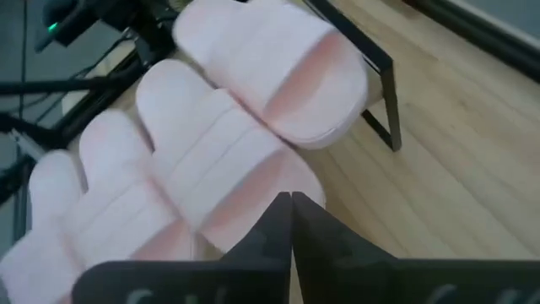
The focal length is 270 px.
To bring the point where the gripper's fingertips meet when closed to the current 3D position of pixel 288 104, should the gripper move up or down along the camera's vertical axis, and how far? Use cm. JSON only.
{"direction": "up", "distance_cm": 5.6}

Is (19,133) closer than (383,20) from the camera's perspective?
No

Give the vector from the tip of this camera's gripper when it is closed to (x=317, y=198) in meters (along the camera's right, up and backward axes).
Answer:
(0.023, -0.012, -0.077)

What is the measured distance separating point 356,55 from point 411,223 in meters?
0.203

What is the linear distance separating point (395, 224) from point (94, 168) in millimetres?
339

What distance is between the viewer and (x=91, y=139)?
0.312m

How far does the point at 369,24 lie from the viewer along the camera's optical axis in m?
0.418

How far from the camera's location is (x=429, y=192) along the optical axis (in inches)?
12.08

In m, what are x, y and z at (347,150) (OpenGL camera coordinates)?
(0.106, 0.005, -0.366)

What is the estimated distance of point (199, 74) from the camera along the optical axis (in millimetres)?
307

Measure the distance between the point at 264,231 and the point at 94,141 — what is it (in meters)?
0.311

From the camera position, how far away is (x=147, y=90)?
29.8 cm

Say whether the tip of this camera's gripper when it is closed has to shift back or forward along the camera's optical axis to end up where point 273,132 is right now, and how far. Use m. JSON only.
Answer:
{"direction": "forward", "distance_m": 0.100}

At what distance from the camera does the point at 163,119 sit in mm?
274

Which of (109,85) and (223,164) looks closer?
(223,164)

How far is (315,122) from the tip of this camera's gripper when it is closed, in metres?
0.100

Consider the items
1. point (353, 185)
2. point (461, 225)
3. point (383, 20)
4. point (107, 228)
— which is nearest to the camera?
point (107, 228)

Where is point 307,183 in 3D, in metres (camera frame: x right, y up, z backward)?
(0.028, -0.021, -0.193)

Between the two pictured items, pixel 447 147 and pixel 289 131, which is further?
pixel 447 147

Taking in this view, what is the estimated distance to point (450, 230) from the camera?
28.6cm

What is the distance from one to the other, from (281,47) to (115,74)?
0.585 m

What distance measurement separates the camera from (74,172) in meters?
0.328

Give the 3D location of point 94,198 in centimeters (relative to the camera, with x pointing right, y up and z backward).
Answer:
(-14.9, -3.8, -23.3)

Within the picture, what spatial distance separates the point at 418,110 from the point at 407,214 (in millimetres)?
132

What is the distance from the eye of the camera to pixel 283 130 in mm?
207

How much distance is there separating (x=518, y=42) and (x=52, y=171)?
571mm

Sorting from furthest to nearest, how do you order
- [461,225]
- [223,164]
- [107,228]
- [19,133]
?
[19,133] > [461,225] > [107,228] > [223,164]
